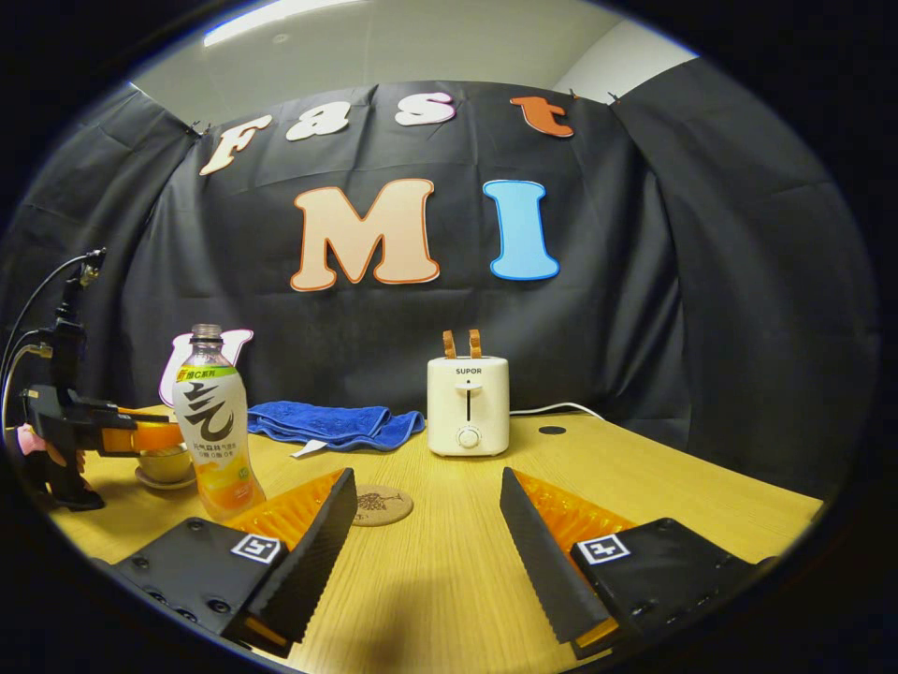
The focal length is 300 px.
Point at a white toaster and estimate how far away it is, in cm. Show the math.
Position in the image: (465, 380)
Endpoints: (427, 406), (509, 406)
Apparent size = 509 - 427 = 82 px
Physical size ≈ 13.2 cm
Depth = focal length * physical size / apparent size = 300 * 13.2 / 82 = 48.3 cm
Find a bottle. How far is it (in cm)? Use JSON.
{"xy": [207, 389], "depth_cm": 18.4}
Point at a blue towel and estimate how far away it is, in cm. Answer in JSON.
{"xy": [295, 422], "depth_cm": 55.3}
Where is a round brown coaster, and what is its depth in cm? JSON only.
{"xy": [385, 504], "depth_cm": 30.1}
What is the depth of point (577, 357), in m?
0.703
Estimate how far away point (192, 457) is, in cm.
18.0
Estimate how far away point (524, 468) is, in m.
0.403
